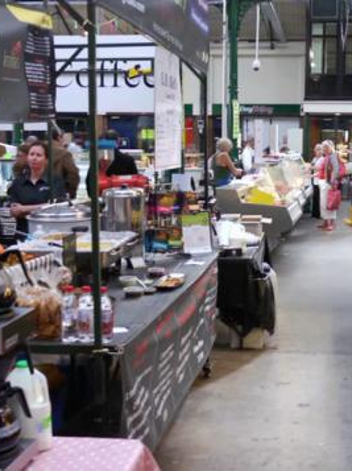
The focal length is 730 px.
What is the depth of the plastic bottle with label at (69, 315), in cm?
313.1
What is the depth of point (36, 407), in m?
2.051
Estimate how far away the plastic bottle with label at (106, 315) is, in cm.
311.5
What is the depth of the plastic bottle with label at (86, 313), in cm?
309.0
